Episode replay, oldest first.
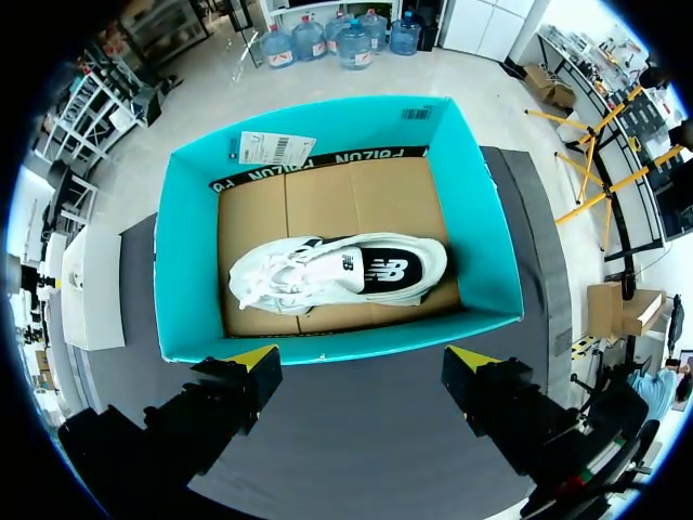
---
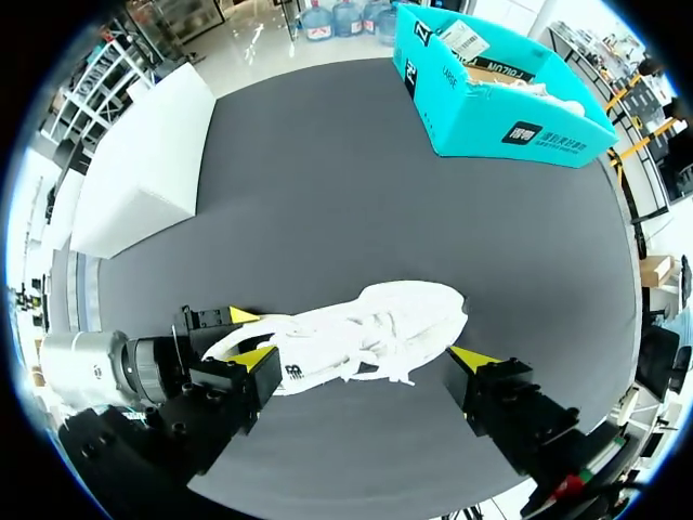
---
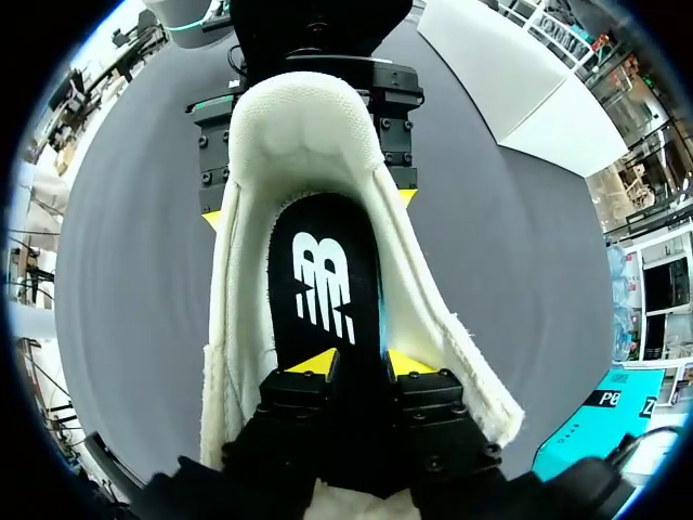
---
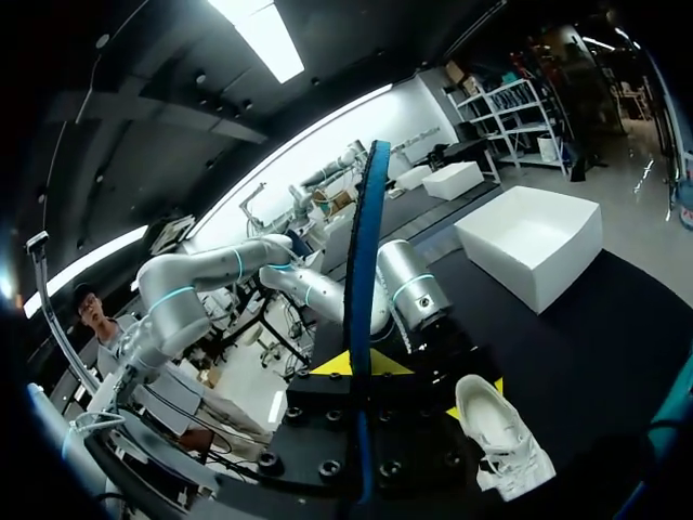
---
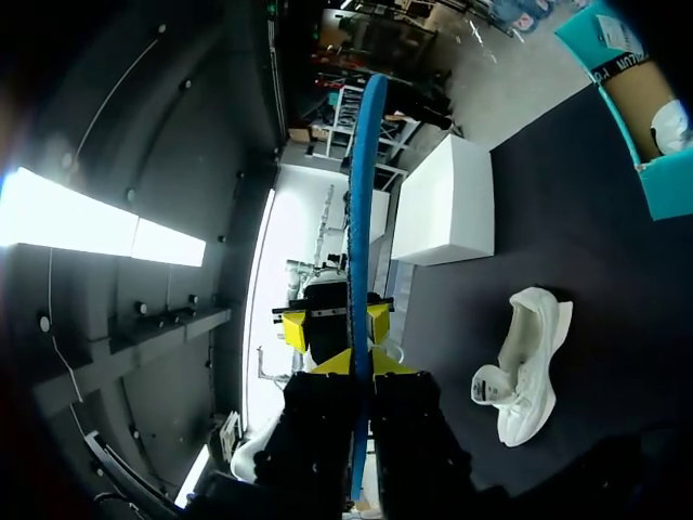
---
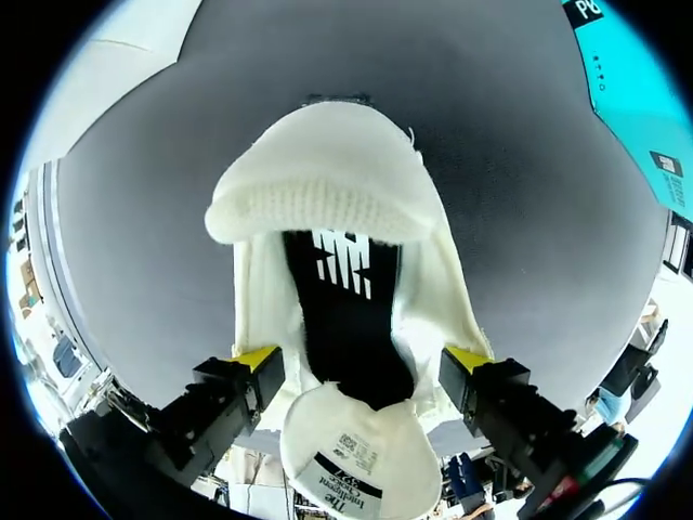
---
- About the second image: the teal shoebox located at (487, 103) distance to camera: 0.18 m
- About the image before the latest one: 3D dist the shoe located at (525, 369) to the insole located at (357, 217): 0.32 m
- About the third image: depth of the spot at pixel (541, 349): 0.18 m
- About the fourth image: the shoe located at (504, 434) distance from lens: 0.20 m
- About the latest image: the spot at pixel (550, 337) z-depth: 0.21 m
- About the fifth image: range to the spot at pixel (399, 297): 1.06 m
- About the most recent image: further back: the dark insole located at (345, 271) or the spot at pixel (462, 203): The spot at pixel (462, 203)
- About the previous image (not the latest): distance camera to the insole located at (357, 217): 0.08 m
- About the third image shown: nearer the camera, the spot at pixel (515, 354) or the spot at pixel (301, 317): The spot at pixel (301, 317)
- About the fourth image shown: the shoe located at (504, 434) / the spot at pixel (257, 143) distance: 5.20 m
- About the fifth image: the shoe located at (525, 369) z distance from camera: 0.23 m
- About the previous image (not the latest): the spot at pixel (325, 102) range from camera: 2.78 m
